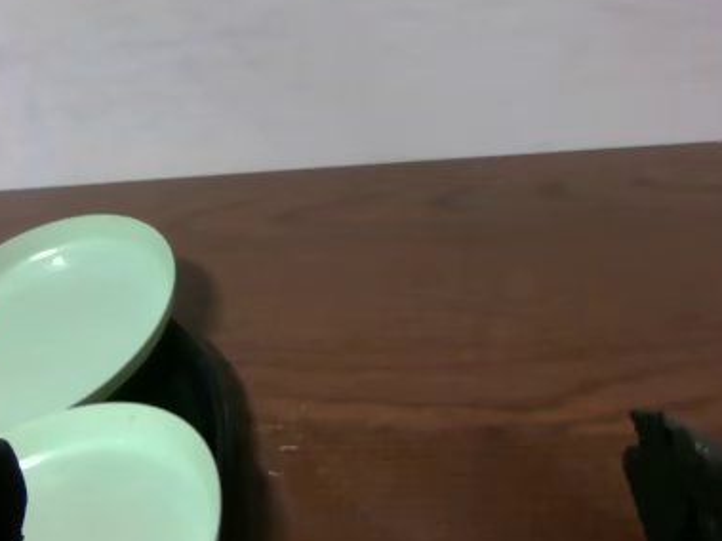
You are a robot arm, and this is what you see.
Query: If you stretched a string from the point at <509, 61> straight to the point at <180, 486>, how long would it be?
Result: Approximately 17.6 inches.
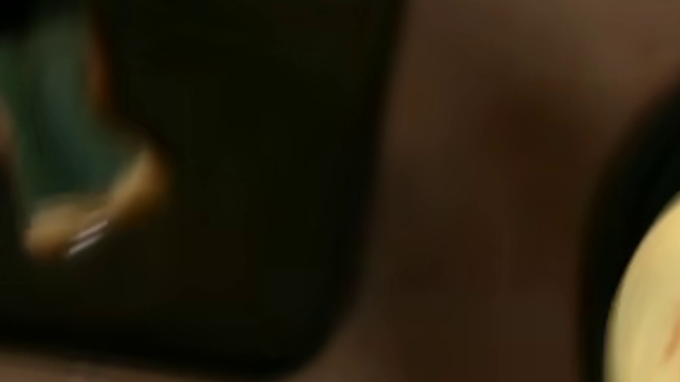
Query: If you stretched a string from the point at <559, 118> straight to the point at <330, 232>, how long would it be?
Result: Approximately 4.7 inches.
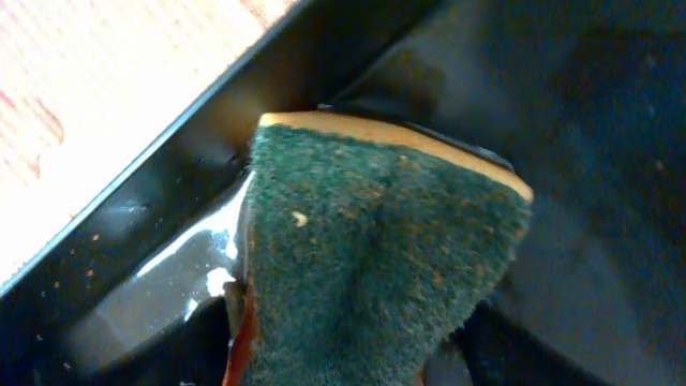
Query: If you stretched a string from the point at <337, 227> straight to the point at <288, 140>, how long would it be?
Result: Approximately 0.7 inches.
